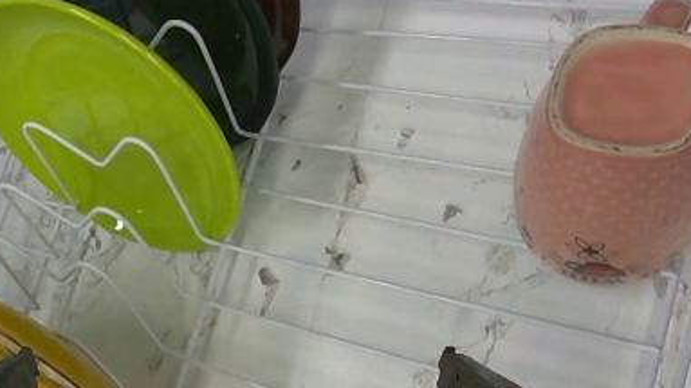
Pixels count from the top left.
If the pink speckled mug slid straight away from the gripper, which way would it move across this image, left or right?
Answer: Right
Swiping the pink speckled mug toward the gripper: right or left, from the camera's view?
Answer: Left
